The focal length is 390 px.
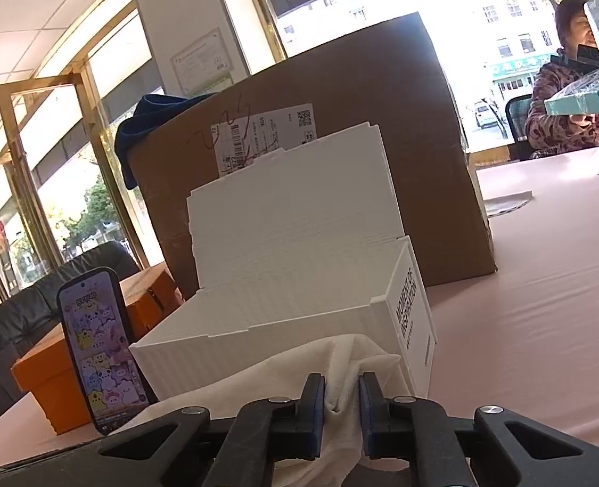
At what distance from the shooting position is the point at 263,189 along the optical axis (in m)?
0.36

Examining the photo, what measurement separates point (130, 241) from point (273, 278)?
2.87 meters

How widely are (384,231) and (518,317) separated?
0.447ft

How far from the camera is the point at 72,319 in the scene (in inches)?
14.68

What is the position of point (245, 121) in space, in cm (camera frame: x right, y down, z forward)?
(-6.3, -13.9, 43.5)

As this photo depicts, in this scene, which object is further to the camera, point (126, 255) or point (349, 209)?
point (126, 255)

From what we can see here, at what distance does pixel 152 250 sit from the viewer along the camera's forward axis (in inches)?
116.27

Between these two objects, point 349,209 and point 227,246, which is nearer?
point 349,209

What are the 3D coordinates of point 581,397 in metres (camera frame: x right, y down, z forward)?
(0.169, 0.089, 0.182)

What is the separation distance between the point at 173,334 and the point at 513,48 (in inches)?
148.65

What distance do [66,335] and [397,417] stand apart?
398 millimetres

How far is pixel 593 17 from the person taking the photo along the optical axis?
0.32m

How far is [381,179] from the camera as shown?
0.32 metres

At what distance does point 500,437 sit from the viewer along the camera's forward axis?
0.07 meters

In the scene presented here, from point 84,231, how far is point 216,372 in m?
3.58

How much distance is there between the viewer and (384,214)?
1.024ft

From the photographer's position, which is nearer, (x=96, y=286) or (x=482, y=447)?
(x=482, y=447)

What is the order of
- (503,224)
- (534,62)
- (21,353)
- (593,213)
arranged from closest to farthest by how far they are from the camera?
(593,213), (503,224), (21,353), (534,62)

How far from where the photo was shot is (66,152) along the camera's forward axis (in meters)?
3.19

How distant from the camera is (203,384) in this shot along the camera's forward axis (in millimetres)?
279

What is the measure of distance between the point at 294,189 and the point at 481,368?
21.4 cm

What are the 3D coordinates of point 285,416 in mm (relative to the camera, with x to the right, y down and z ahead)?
(-4, 42, 91)

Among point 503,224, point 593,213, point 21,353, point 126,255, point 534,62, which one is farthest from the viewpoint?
point 534,62
